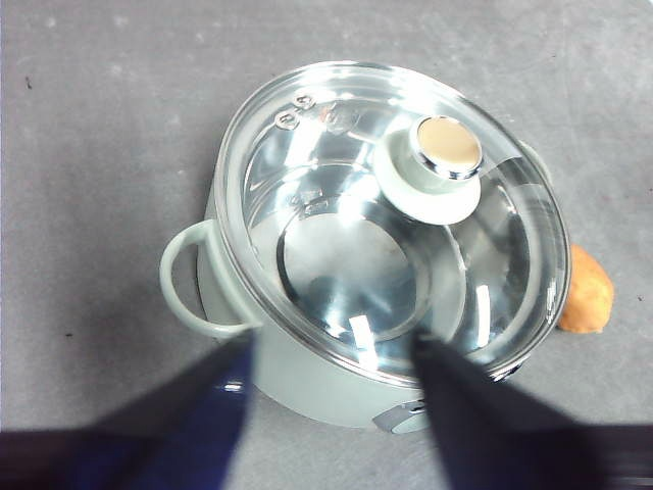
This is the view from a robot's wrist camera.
Q: In this photo, which edge of the lid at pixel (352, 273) faces toward the potato: left or right?
A: right
Q: For the potato to have a larger x coordinate than the lid, which way must the x-axis increase across the image: right or left?
A: right
